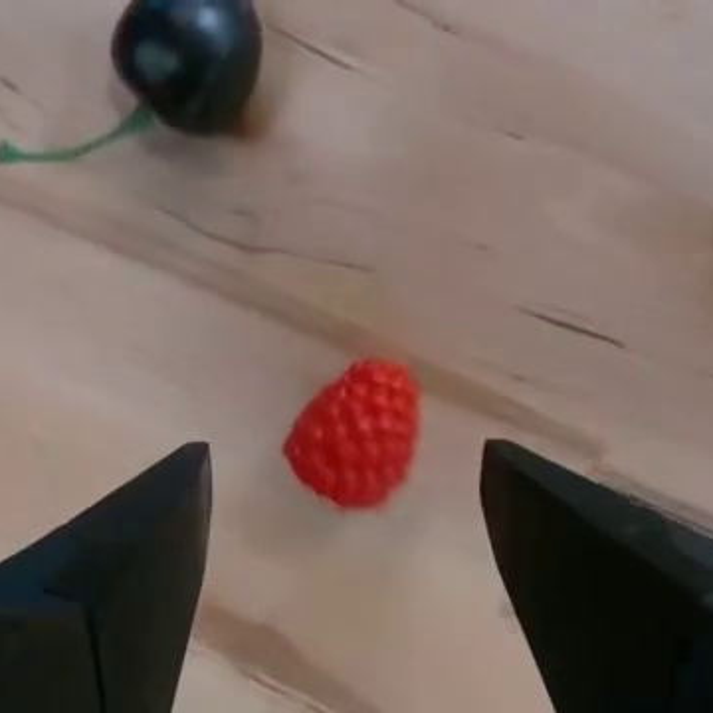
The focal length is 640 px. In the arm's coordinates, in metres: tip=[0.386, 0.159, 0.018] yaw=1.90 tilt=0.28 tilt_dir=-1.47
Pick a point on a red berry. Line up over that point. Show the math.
Red berry: pixel (353, 434)
Spot straight below the gripper: (368, 445)
Gap right in the image ≈ -0.003 m
Gap up in the image ≈ 0.002 m
Image right, in the arm's axes = (cos(yaw), sin(yaw)) = (cos(1.90), sin(1.90)) = (-0.323, 0.946)
Image up, in the arm's axes = (-sin(yaw), cos(yaw)) = (-0.946, -0.323)
Move = gap right × image right + gap up × image up = -0.003 × (-0.323, 0.946) + 0.002 × (-0.946, -0.323) = (-0.001, -0.003) m
Target = tip + move = (0.386, 0.159) + (-0.001, -0.003) = (0.385, 0.156) m
Length of the move = √((-0.001)² + (-0.003)²) = 0.003 m
Lined up to begin with (within 0.02 m)? 0.003 < 0.02, so yes
